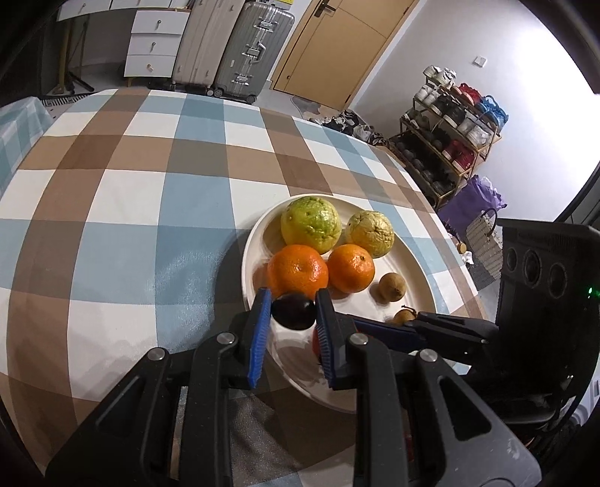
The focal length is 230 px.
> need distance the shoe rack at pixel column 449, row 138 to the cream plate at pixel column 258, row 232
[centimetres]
173.9 cm
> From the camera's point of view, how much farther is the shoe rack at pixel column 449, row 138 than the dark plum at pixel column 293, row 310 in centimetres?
116.2 cm
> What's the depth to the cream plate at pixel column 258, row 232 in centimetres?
16.4 cm
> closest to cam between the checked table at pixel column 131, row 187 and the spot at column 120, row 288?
the spot at column 120, row 288
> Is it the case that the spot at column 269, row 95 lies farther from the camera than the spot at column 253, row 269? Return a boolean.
true
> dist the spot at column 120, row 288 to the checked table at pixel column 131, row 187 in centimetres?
9.4 cm
